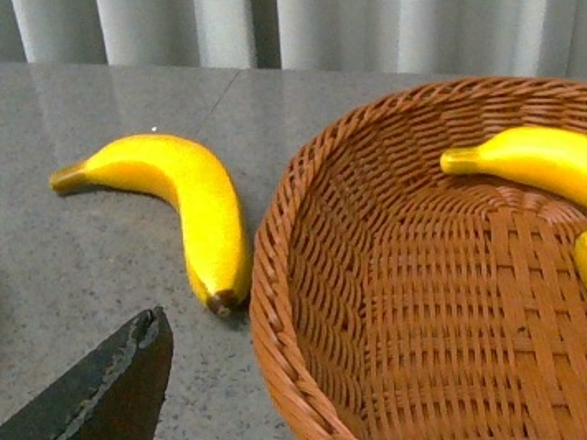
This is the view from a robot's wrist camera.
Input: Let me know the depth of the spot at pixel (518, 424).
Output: 25.8 cm
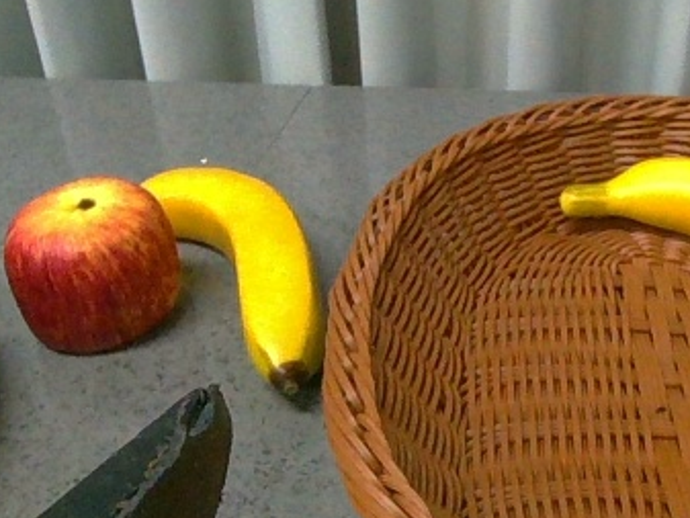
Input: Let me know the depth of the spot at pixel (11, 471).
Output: 31.7 cm
